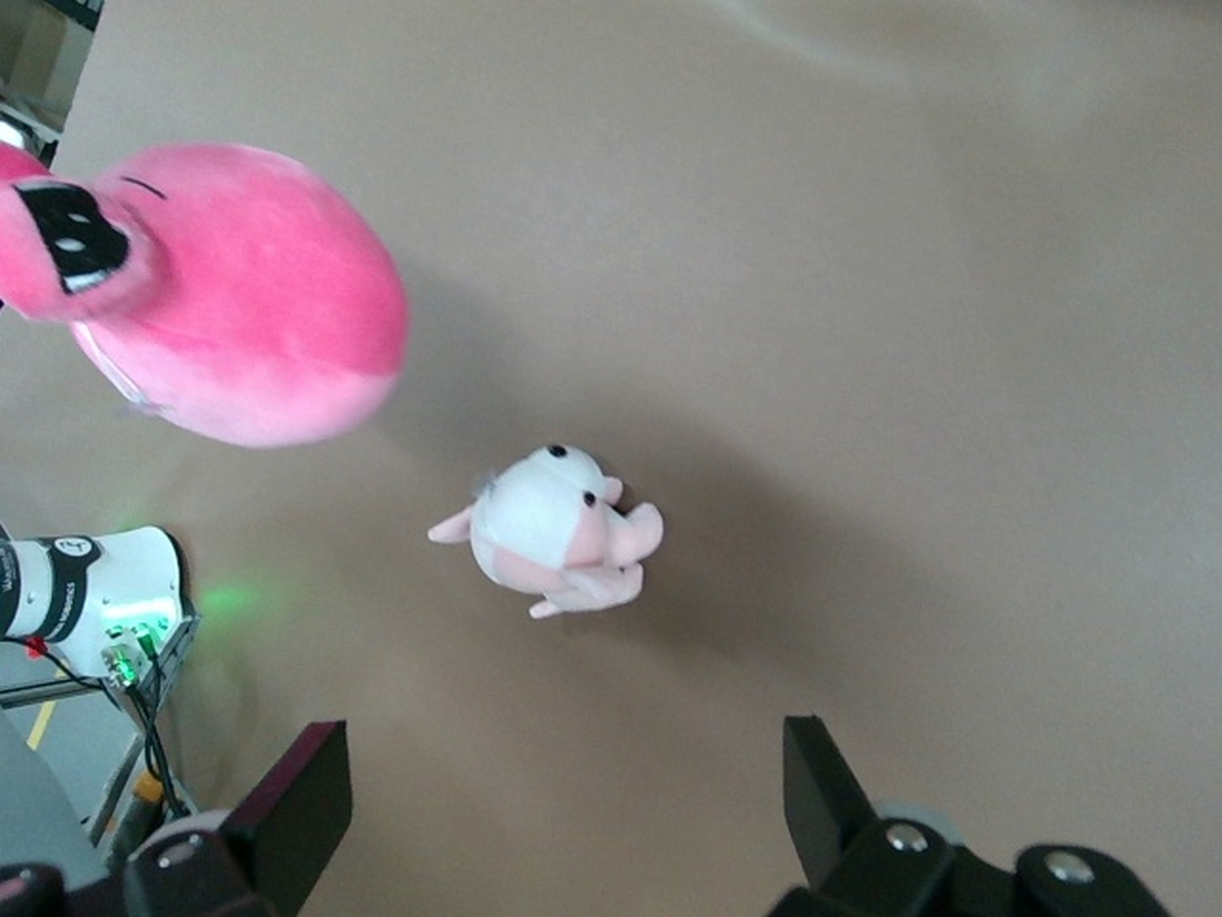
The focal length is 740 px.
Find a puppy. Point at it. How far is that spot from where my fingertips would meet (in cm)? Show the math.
Where the fingertips would meet: at (567, 730), depth ≈ 16.4 cm
Puppy: at (552, 530), depth ≈ 52.6 cm
Forward = object depth - fingertip depth = 52.6 - 16.4 = 36.2 cm
Right of the fingertips ≈ -3.4 cm
Down from the fingertips ≈ -1.1 cm
Distance = √(forward² + right² + down²) = √(36.2² + (-3.4)² + (-1.1)²) = 36.4 cm
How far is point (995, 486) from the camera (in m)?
0.528
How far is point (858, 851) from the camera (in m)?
0.102
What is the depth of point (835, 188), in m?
0.593
